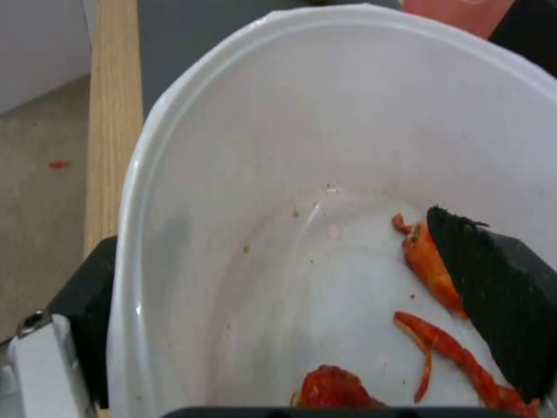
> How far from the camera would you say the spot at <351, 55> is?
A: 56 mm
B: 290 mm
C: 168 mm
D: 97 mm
C
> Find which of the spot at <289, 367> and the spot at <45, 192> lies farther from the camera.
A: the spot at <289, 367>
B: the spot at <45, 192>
B
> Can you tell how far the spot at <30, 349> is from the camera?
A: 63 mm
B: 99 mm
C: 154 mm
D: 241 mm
A
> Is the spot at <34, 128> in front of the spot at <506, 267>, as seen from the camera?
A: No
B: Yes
A
